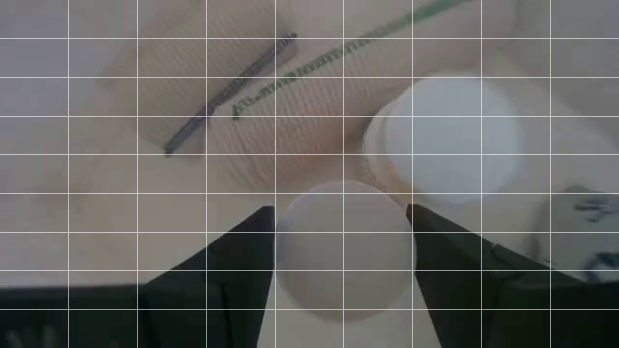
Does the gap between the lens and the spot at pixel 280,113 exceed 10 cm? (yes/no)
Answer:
yes
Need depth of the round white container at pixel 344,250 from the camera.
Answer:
roughly 8.9 cm
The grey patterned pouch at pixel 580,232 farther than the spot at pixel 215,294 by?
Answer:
roughly 10.5 cm
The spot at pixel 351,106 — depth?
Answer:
roughly 15.6 cm
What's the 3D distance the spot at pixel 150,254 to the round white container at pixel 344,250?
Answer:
roughly 16.3 cm
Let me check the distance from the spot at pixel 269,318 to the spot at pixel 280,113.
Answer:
roughly 12.7 cm
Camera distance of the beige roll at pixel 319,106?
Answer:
roughly 15.4 cm
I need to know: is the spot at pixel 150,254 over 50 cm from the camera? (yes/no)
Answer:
no
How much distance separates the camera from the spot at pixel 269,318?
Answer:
roughly 19.4 cm
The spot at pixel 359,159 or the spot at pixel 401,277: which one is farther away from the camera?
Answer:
the spot at pixel 359,159
